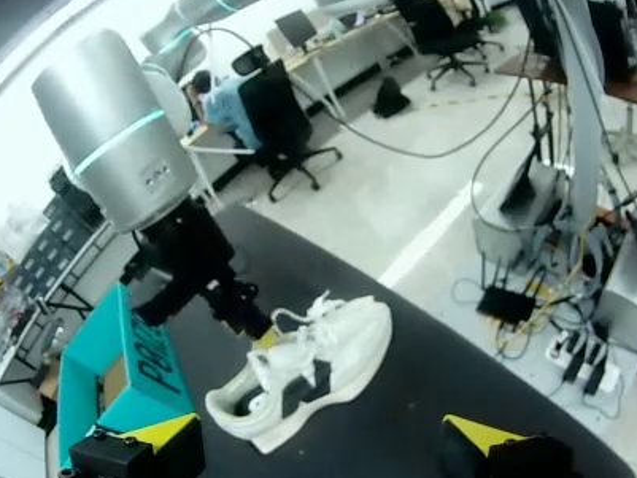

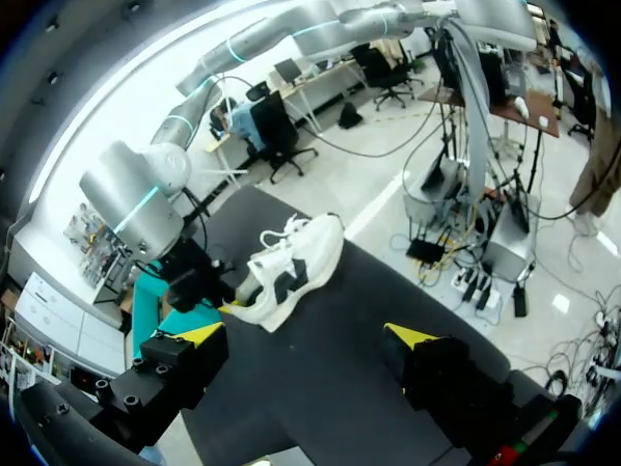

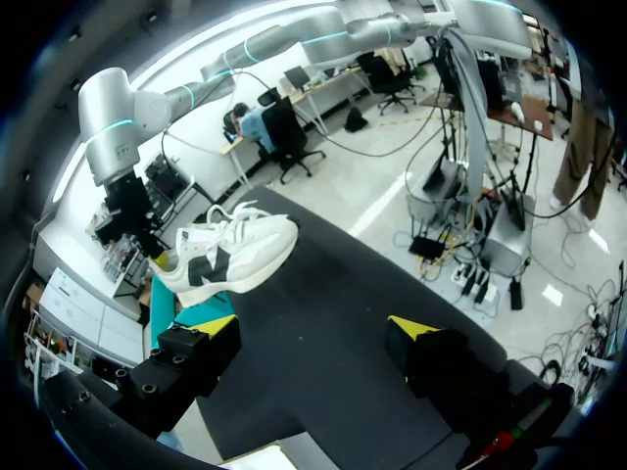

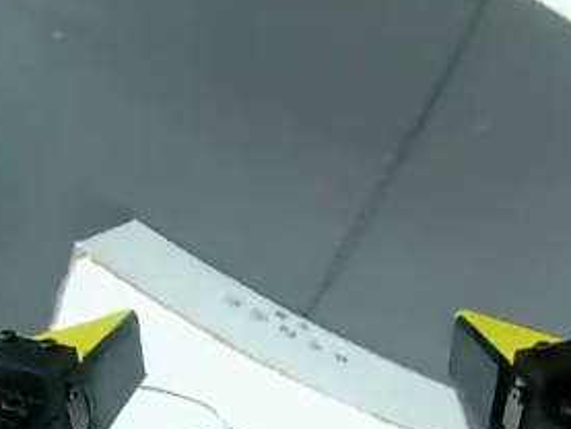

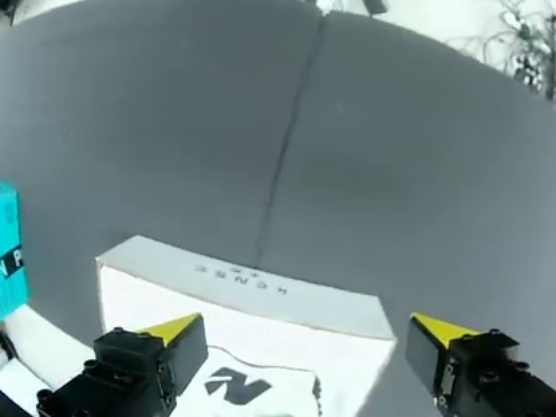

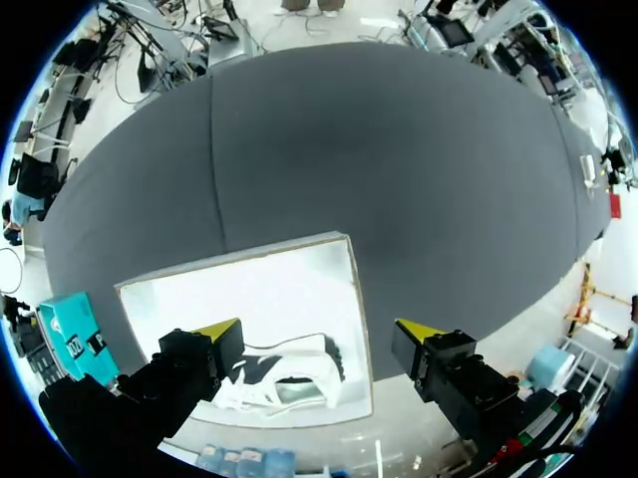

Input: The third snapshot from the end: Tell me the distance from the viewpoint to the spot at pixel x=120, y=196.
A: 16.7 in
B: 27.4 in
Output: A
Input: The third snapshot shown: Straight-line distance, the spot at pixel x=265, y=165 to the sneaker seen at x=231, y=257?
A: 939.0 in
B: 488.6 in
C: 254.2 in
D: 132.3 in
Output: D
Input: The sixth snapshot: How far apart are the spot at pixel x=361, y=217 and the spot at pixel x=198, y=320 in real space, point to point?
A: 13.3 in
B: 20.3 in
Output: A
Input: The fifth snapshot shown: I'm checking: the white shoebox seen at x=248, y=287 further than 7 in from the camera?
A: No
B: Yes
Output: B
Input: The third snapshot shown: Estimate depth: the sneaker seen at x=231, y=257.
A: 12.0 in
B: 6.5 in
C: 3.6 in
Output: A
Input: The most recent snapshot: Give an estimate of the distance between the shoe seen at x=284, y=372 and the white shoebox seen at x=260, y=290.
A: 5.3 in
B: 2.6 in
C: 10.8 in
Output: A
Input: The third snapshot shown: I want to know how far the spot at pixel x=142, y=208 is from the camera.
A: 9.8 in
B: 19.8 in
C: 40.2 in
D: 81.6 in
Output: A
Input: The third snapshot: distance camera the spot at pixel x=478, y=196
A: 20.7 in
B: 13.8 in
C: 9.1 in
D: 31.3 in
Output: D
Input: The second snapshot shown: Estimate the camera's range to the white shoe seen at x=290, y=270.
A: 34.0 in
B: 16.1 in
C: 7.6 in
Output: B
